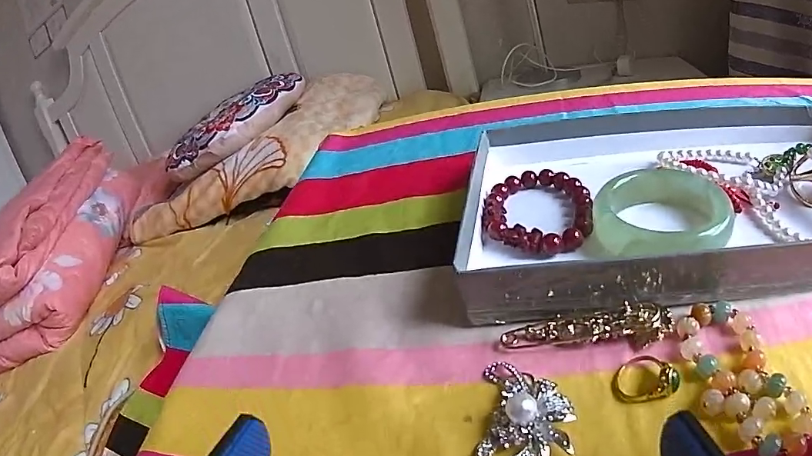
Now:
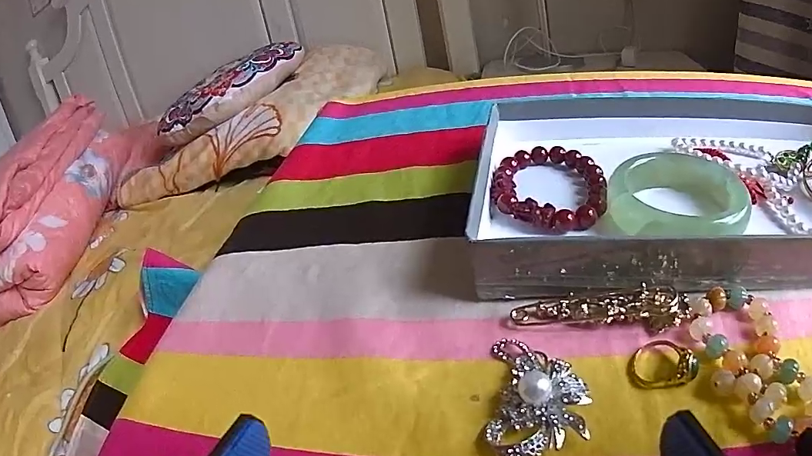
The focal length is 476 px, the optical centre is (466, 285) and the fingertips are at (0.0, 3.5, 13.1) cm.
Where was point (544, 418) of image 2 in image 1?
[530, 436]
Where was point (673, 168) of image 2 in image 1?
[657, 184]
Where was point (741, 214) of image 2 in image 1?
[724, 225]
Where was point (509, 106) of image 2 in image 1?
[499, 131]
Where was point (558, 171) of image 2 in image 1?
[547, 194]
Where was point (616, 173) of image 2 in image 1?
[601, 193]
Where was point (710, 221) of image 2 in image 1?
[693, 235]
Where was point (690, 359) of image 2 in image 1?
[670, 372]
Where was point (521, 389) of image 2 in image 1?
[508, 410]
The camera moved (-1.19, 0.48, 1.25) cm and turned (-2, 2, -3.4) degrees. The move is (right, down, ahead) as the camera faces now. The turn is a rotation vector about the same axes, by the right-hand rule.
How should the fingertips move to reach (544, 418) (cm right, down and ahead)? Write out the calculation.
In image 1: (530, 436)
Lens distortion: small
Corrected for the turn = (530, 436) rotated by (2, -2, 3.4) degrees = (504, 420)
Parallax in x = 504 - 544 = -40 px
Pixels from centre = 504 - 466 = 38 px
Depth = (focal length · move right - pixels from centre · move ahead) / parallax = (476 · (-1.19) - 38 · 1.25) / (-40) = (-566.44 - 47.5) / (-40) = -613.94 / (-40) = 15.3 cm
Right of the camera ≈ 2.6 cm
Down from the camera ≈ 4.4 cm
Offset = (right, down, depth) - fingertips = (2.6, 4.4, 15.3) - (0.0, 3.5, 13.1) = (2.6, 0.9, 2.2) cm
Between the fingers? no
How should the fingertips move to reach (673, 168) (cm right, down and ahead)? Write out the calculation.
In image 1: (657, 184)
Lens distortion: too large to triangulate
Depth ≈ 24.8 cm
Right of the camera ≈ 11.9 cm
Down from the camera ≈ -6.7 cm
Offset = (right, down, depth) - fingertips = (11.9, -6.7, 24.8) - (0.0, 3.5, 13.1) = (11.9, -10.2, 11.7) cm
Between the fingers? no
